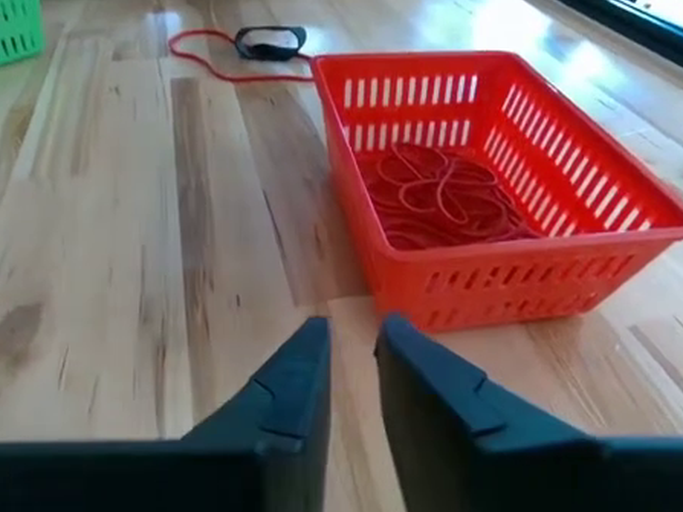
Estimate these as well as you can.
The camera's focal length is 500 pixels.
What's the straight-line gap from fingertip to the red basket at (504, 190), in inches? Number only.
7.0
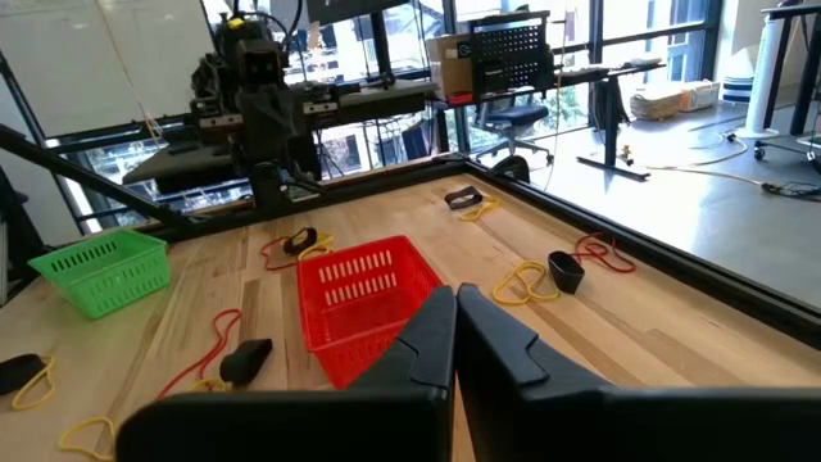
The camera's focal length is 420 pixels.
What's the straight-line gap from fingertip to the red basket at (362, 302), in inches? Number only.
13.1
